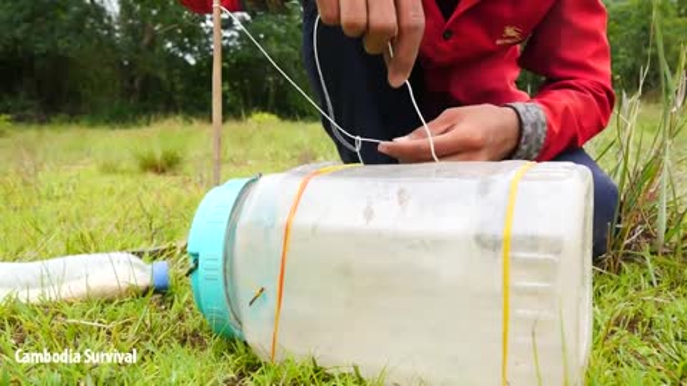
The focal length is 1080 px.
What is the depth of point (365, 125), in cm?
120.3
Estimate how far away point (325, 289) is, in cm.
82.7
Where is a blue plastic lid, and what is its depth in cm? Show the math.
Pixel: (215, 256)
Endpoints: (213, 330), (215, 187)
Size in pixels = sqrt((215 - 213)**2 + (330 - 187)**2) = 143 px
Physical size ~ 11.5 cm
Distance from the camera = focal length * physical size / size in pixels = 1080 * 11.5 / 143 = 86.9 cm
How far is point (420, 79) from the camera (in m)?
1.193
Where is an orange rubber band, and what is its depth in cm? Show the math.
Pixel: (286, 245)
Endpoints: (269, 356), (315, 170)
Size in pixels = sqrt((315 - 269)**2 + (356 - 170)**2) = 192 px
Physical size ~ 14.9 cm
Distance from the camera = focal length * physical size / size in pixels = 1080 * 14.9 / 192 = 83.8 cm
